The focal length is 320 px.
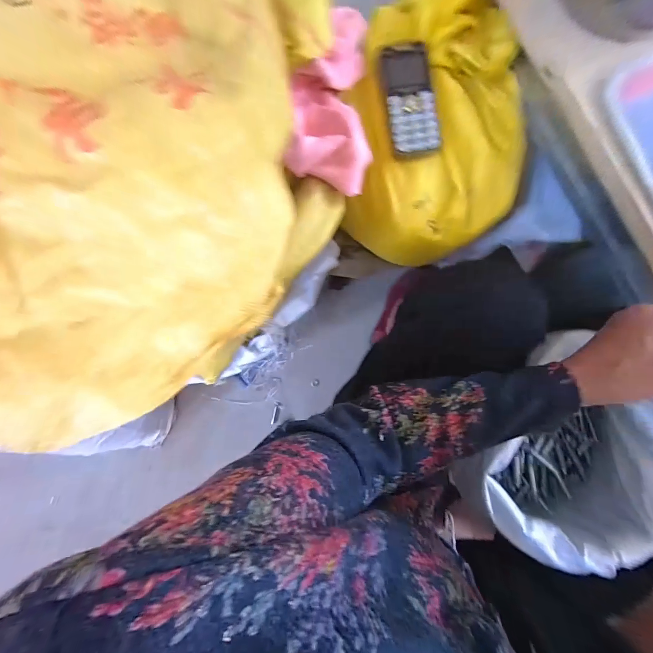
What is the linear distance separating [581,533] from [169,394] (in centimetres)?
51.8

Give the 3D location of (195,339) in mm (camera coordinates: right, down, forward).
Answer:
(-88, 9, 214)

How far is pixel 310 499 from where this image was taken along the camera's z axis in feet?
0.621

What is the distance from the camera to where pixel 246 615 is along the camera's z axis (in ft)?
0.393

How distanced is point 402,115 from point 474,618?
1.523ft

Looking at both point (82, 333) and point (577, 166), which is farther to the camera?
point (577, 166)

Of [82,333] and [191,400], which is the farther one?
[191,400]

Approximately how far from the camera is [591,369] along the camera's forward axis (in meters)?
0.260

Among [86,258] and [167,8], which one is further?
[167,8]

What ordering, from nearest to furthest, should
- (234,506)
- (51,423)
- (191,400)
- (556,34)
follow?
(234,506), (51,423), (556,34), (191,400)

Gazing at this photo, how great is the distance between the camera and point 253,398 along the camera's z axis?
0.772 m

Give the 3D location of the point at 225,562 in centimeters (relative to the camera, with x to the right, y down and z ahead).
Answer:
(-3.8, 8.9, 12.0)

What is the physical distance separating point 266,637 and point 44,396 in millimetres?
171

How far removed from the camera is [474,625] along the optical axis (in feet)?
0.732

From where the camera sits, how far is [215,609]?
0.112m

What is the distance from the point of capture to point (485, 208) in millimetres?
405

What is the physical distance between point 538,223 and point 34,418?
0.617 metres

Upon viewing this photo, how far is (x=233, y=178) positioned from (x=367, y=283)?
57.2cm

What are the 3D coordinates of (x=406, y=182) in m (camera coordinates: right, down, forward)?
(0.096, -0.173, 0.382)

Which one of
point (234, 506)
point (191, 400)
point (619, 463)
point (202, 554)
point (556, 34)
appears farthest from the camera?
point (191, 400)

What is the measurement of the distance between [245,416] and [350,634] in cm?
67.5

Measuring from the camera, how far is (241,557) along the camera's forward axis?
125 millimetres

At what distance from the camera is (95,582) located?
103mm
